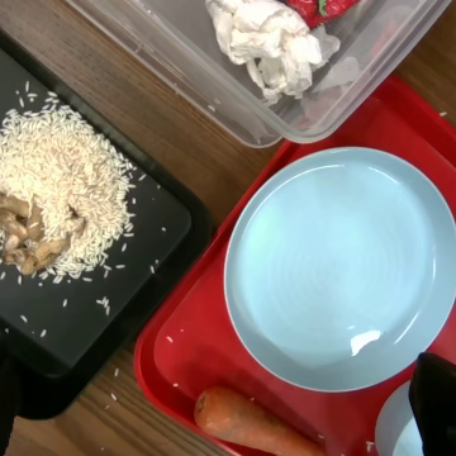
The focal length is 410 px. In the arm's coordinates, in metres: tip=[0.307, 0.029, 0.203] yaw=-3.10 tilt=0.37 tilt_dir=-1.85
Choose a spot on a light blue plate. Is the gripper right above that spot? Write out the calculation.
Light blue plate: pixel (345, 257)
Spot straight below the gripper: (176, 245)
Gap right in the image: about 0.132 m
Gap up in the image: about -0.010 m
Image right, in the arm's axes = (cos(yaw), sin(yaw)) = (cos(-3.10), sin(-3.10)) = (-0.999, -0.042)
Image up, in the arm's axes = (-sin(yaw), cos(yaw)) = (0.042, -0.999)
Move = gap right * image right + gap up * image up = 0.132 * (-0.999, -0.042) + (-0.010) * (0.042, -0.999) = (-0.132, 0.004) m
Goal = tip + move = (0.307, 0.029) + (-0.132, 0.004) = (0.175, 0.033) m
Distance to move = sqrt((-0.132)^2 + 0.004^2) = 0.132 m
Lined up (within 0.02 m)? 0.132 >= 0.02, so no
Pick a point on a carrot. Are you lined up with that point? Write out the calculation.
Carrot: pixel (229, 417)
Spot straight below the gripper: (176, 245)
Gap right in the image: about 0.038 m
Gap up in the image: about -0.121 m
Image right, in the arm's axes = (cos(yaw), sin(yaw)) = (cos(-3.10), sin(-3.10)) = (-0.999, -0.042)
Image up, in the arm's axes = (-sin(yaw), cos(yaw)) = (0.042, -0.999)
Move = gap right * image right + gap up * image up = 0.038 * (-0.999, -0.042) + (-0.121) * (0.042, -0.999) = (-0.043, 0.119) m
Goal = tip + move = (0.307, 0.029) + (-0.043, 0.119) = (0.264, 0.148) m
Distance to move = sqrt((-0.043)^2 + 0.119^2) = 0.127 m
Lined up (within 0.02 m)? 0.127 >= 0.02, so no
